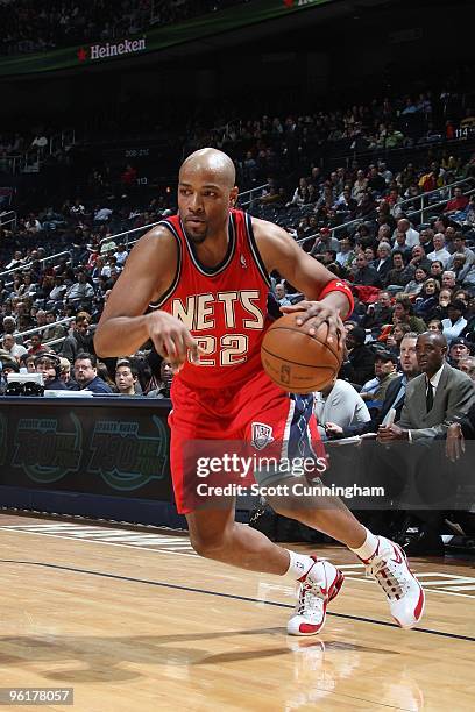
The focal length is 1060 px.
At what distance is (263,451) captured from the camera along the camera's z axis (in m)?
4.22

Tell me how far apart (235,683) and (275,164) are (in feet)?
64.7

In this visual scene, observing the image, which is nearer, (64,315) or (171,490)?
(171,490)

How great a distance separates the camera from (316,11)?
22875 millimetres

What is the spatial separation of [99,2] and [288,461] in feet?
87.0

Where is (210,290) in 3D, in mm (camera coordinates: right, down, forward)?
(-109, -261, 4223)

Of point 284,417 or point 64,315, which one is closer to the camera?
point 284,417

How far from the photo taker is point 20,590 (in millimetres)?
5758

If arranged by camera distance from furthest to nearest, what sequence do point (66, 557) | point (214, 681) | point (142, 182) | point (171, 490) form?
point (142, 182)
point (171, 490)
point (66, 557)
point (214, 681)

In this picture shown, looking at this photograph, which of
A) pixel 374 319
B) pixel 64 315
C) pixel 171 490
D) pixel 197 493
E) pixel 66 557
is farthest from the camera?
pixel 64 315

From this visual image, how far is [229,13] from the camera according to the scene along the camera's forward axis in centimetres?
2406

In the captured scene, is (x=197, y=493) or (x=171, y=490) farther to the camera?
(x=171, y=490)

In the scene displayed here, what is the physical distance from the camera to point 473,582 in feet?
20.6

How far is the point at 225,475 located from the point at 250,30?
72.5 ft

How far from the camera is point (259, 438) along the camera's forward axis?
13.9 feet

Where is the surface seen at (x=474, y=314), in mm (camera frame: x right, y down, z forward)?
(2384, -416, 10695)

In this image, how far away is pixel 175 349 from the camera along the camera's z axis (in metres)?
3.18

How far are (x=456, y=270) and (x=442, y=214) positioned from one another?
9.13 ft

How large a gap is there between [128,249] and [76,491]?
1186 cm

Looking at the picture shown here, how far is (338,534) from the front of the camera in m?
4.34

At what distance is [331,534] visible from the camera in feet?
14.3

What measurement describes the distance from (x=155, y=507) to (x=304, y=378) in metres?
5.53

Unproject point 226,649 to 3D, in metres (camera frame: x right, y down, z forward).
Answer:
(-0.04, 1.16, 4.20)
